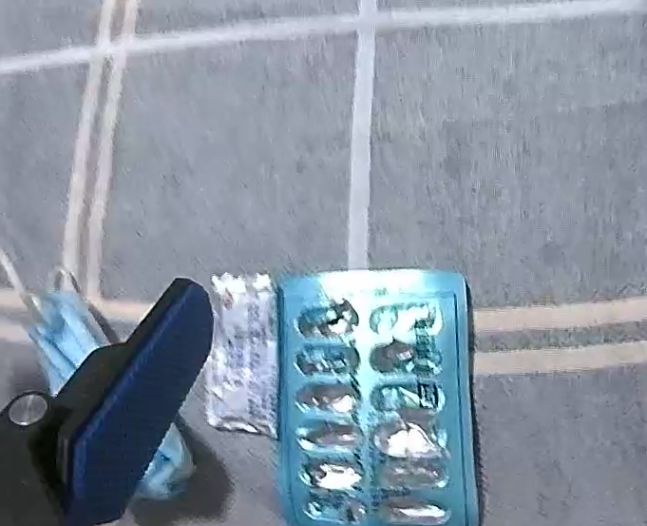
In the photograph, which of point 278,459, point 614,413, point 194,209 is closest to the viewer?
point 614,413

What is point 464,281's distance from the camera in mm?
197

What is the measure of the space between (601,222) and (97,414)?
17.2 cm

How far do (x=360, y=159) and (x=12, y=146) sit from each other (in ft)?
0.588

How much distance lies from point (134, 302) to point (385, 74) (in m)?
0.138

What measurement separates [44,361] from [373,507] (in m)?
0.130

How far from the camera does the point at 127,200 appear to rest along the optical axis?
9.44 inches

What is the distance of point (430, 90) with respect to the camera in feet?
0.688

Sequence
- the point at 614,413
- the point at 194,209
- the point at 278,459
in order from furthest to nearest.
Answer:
the point at 194,209
the point at 278,459
the point at 614,413

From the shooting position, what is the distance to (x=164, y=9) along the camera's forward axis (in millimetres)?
246

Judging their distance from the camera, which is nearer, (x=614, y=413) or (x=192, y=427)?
(x=614, y=413)

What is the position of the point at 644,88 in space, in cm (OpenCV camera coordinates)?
(11.8, -6.1, 18.5)

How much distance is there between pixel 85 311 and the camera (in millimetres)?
228

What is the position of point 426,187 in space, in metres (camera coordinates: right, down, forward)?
(0.037, -0.027, 0.207)

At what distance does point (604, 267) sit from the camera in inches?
7.29

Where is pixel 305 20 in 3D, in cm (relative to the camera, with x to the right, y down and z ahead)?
(-1.0, -9.9, 22.7)

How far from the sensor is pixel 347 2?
0.731ft

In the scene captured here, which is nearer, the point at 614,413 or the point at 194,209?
the point at 614,413

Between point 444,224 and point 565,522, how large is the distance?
4.63 inches

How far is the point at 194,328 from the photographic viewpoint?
0.363 feet

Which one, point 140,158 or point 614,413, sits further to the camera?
point 140,158

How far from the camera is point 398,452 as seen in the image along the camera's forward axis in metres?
0.190

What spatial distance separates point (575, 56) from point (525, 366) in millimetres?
117
